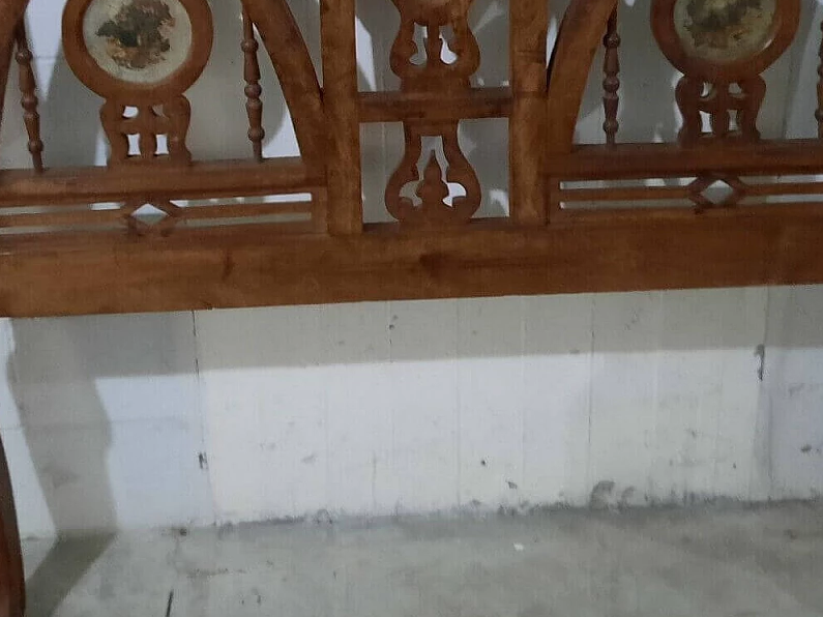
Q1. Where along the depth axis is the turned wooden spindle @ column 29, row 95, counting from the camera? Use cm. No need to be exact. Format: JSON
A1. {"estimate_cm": 227}

